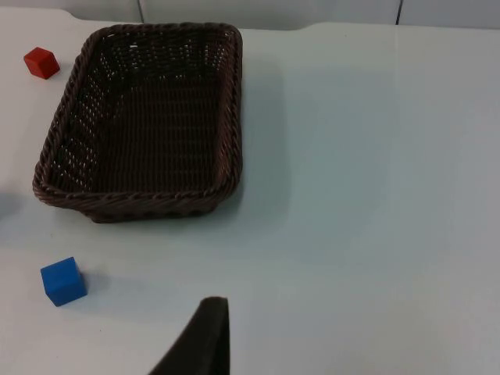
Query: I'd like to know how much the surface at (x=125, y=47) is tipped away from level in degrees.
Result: 82 deg.
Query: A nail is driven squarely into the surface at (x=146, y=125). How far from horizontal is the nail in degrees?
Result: 89 deg.
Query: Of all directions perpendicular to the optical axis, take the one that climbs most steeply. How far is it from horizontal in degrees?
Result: 42 deg.
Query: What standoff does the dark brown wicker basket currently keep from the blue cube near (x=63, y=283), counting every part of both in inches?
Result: 1.5 inches.
